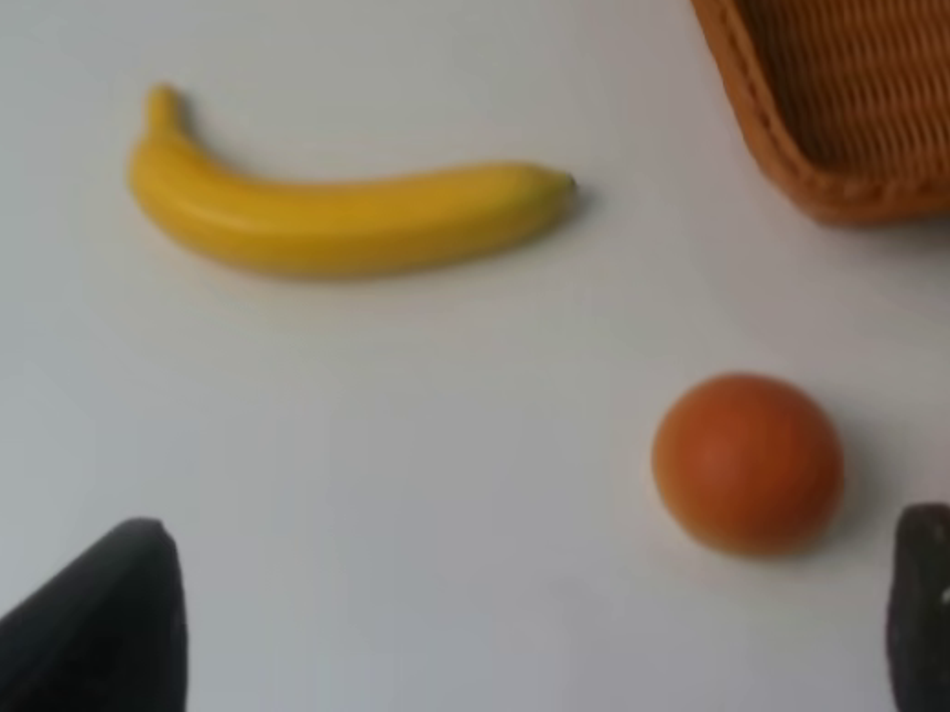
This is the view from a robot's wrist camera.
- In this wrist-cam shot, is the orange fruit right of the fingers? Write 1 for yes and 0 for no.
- 1
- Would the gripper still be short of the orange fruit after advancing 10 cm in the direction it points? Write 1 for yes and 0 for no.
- 1
